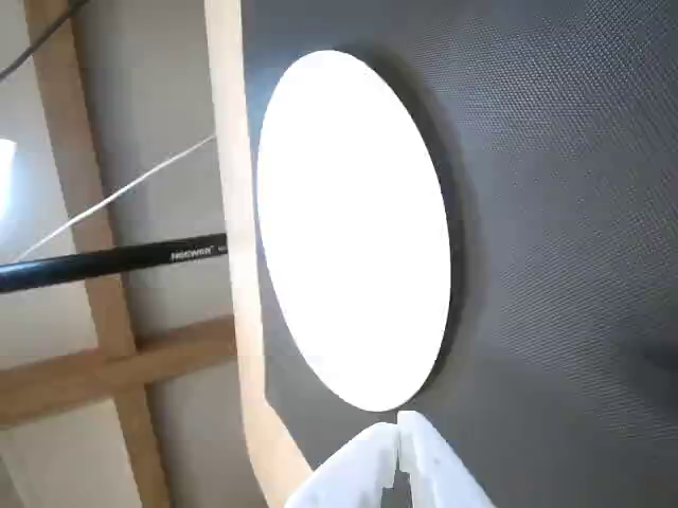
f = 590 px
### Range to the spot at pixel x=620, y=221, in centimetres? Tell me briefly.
The estimated depth of the spot at pixel x=620, y=221 from the camera is 13.3 centimetres.

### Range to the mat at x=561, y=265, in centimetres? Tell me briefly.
The estimated depth of the mat at x=561, y=265 from the camera is 15.2 centimetres.

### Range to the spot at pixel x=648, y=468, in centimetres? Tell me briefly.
The estimated depth of the spot at pixel x=648, y=468 from the camera is 13.9 centimetres.

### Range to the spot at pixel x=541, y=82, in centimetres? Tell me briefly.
The estimated depth of the spot at pixel x=541, y=82 from the camera is 14.1 centimetres.

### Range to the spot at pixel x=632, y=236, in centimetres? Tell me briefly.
The estimated depth of the spot at pixel x=632, y=236 from the camera is 13.1 centimetres.

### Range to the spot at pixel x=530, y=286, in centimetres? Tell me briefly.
The estimated depth of the spot at pixel x=530, y=286 from the camera is 16.4 centimetres.

